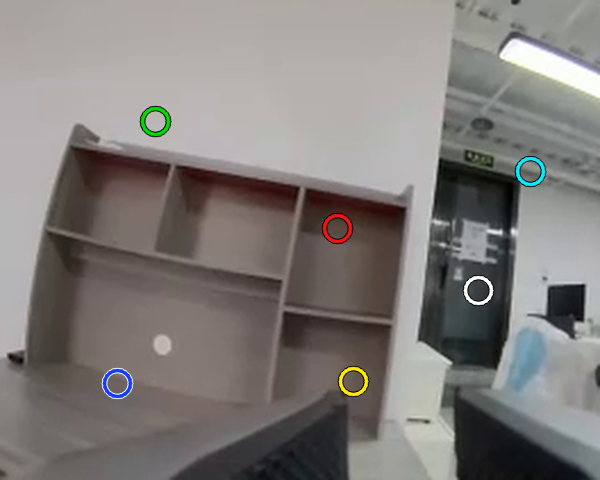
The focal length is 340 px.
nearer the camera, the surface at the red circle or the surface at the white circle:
the surface at the red circle
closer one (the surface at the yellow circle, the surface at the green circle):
the surface at the yellow circle
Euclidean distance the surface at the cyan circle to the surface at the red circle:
3687 mm
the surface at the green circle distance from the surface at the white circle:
3421 mm
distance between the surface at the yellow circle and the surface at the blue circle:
593 mm
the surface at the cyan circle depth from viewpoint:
3372 mm
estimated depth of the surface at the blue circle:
828 mm
